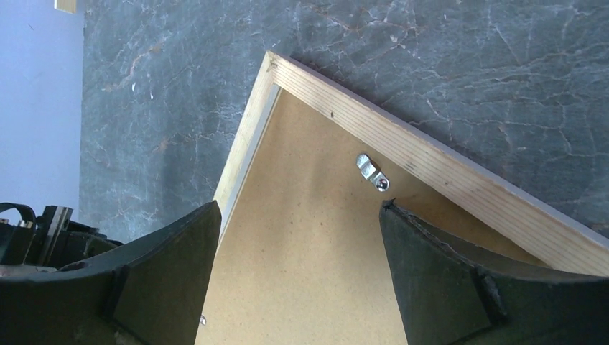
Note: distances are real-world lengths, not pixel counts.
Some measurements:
**Question:** Work out how far the spot at 424,259 is from the spot at 413,150.
**Answer:** 0.056 meters

**Question:** Give the depth of the spot at 210,177 relative to the camera.
**Answer:** 0.266 meters

**Question:** What's the camera depth reading for the spot at 179,89?
**Answer:** 0.293 meters

**Question:** Which one's further back, the spot at 413,150 or the spot at 323,141?
**Answer:** the spot at 323,141

**Question:** Who is nearer to the camera, the spot at 485,275 or the spot at 424,259?
**Answer:** the spot at 485,275

**Question:** From the camera, how far is the spot at 81,326?
**Answer:** 0.058 meters

**Question:** Could you tell me how far apart the spot at 179,89 and the spot at 485,275 really are?
**Answer:** 0.294 meters

